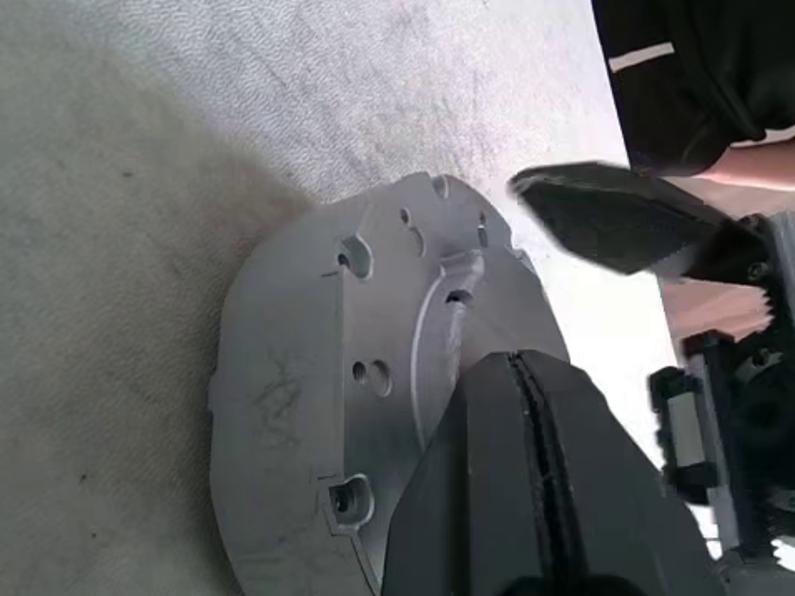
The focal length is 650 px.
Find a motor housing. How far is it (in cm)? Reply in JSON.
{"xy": [280, 463], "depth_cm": 9.2}
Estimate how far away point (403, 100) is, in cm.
19.9
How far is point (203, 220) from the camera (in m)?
0.117
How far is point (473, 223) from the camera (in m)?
0.139
